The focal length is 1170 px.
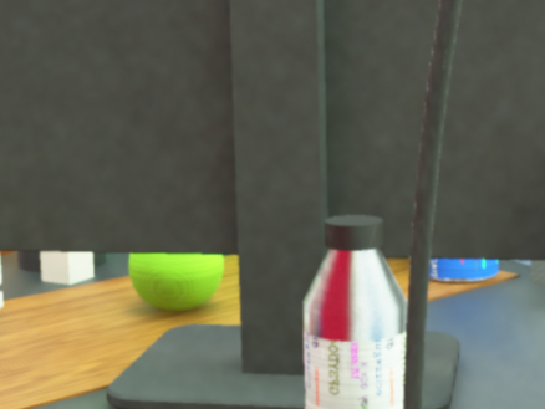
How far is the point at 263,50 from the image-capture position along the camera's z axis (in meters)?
0.732

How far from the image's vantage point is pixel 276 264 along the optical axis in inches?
29.70

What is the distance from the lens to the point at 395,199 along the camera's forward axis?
2.487ft

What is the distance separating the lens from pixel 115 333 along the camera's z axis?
0.911 meters

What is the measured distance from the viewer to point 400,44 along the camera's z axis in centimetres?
74.0

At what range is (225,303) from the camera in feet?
3.252

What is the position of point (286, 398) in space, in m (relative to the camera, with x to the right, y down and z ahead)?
(0.009, 0.119, 0.721)

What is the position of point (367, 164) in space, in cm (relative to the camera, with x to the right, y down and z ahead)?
(6.2, -2.6, 75.8)

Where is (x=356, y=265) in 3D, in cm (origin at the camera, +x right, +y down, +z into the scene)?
(4.2, 3.1, 59.1)

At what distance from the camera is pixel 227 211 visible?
0.783 meters

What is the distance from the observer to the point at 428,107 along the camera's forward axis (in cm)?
44.1

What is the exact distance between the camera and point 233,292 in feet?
3.376

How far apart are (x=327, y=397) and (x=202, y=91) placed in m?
0.257
